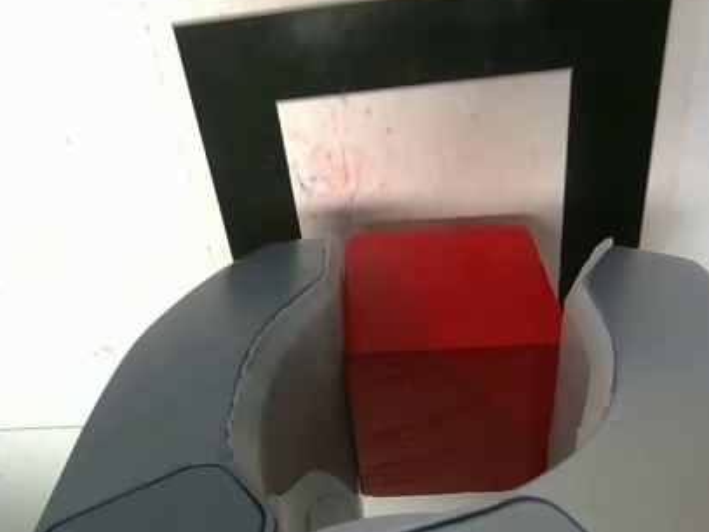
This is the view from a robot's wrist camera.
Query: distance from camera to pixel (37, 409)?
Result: About 20.0 cm.
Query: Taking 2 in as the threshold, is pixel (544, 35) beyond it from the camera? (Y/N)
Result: Y.
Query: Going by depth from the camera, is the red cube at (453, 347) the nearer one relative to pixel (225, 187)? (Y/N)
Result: Y.
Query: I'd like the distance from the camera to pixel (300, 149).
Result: Close to 15.2 cm.
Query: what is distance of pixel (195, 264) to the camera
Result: Estimated at 17.0 cm.
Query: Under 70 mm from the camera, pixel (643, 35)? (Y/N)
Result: N.
